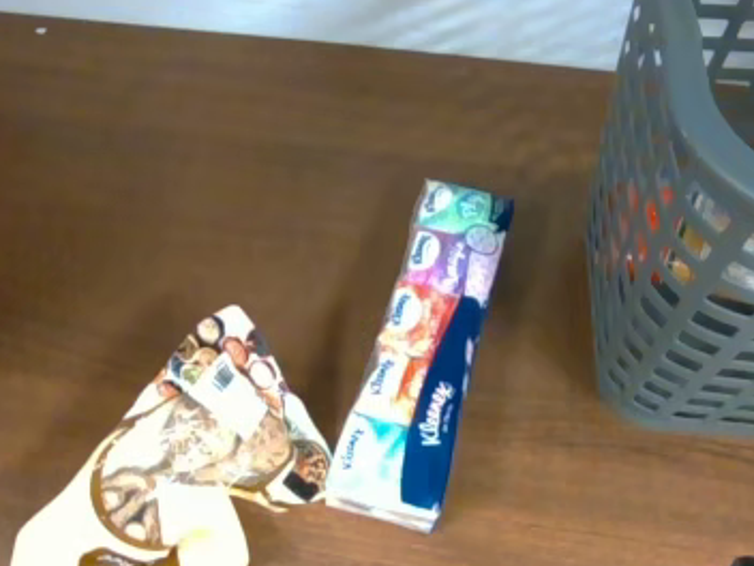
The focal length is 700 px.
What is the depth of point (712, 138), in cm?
27.1
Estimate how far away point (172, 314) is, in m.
0.560
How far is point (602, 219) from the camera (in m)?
0.500
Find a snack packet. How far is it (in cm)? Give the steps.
Location: (129, 547)
Edges: (103, 440), (246, 563)
Span in pixels = √((246 - 103)² + (563 - 440)²) = 189 px
True span ≈ 11.7 cm
Depth = focal length × true span / span in pixels = 700 × 11.7 / 189 = 43.3 cm
